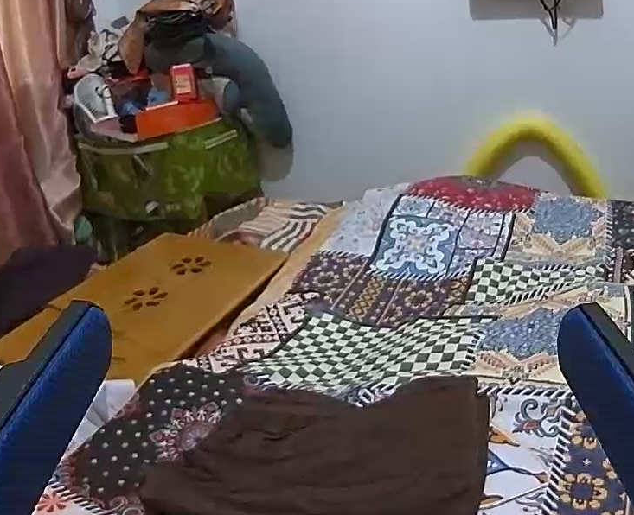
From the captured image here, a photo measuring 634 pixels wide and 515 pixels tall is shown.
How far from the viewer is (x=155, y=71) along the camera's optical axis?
69.86 inches

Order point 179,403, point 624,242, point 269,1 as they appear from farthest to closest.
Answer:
1. point 269,1
2. point 624,242
3. point 179,403

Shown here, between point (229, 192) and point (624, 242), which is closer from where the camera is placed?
point (624, 242)

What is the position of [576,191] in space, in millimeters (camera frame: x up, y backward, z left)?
(186, -1546, -821)

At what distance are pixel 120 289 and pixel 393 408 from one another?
665 mm

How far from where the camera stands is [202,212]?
1.731 meters

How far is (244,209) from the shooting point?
1356 mm

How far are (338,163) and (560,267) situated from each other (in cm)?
123.6

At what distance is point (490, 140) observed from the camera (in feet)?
5.260

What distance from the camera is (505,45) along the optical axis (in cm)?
146.1

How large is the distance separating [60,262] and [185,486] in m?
0.929

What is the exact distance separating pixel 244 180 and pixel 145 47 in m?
0.615

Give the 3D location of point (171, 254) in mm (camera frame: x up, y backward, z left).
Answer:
(1, -1085, 301)

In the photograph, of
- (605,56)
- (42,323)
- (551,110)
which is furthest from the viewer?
(551,110)

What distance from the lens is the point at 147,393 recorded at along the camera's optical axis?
1.891 ft

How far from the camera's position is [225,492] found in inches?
15.99

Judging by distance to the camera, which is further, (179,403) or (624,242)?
(624,242)

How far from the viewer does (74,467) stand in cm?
48.1

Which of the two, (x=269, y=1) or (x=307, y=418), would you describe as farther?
(x=269, y=1)

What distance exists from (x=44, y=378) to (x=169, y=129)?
165.7cm

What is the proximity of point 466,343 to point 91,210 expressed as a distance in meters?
1.692

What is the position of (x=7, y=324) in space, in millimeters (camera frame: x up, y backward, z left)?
(-164, -978, 639)

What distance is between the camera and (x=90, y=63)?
6.132ft
